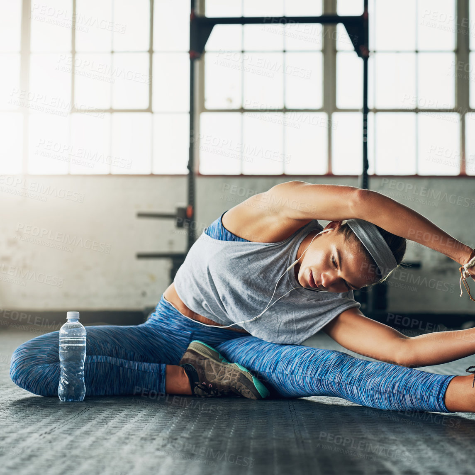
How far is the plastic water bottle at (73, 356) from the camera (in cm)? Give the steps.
Endpoints: (72, 311), (72, 401)
Real size: about 23.9 cm
Size in pixels = 401 - 311 = 90 px
Focal length: about 570 px
Depth = focal length * real size / size in pixels = 570 * 23.9 / 90 = 151.4 cm
